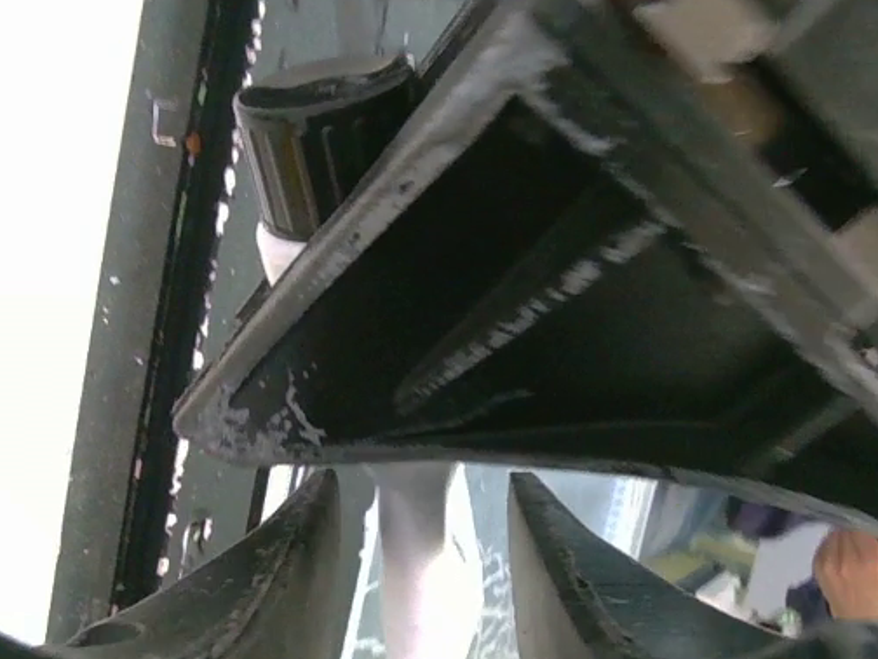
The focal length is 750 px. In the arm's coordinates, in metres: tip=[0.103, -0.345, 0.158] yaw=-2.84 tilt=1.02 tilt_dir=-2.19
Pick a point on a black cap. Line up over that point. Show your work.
Black cap: pixel (323, 114)
Going straight down, the gripper lands at: (55, 358)
Offset right in the picture ≈ -0.026 m (as if seen from straight overhead; perspective puts the point's pixel right of the landing spot)
Offset up in the picture ≈ 0.069 m
Picture right, in the arm's axes = (cos(yaw), sin(yaw)) = (cos(-2.84), sin(-2.84)) = (-0.955, -0.297)
Picture up, in the arm's axes = (-sin(yaw), cos(yaw)) = (0.297, -0.955)
Move = offset right × picture right + offset up × picture up = -0.026 × (-0.955, -0.297) + 0.069 × (0.297, -0.955) = (0.045, -0.058) m
Target = tip + move = (0.103, -0.345) + (0.045, -0.058) = (0.148, -0.403) m
Distance to move = √(0.045² + (-0.058)²) = 0.073 m
Lined up to begin with (within 0.02 m)? 0.073 ≥ 0.02, so no
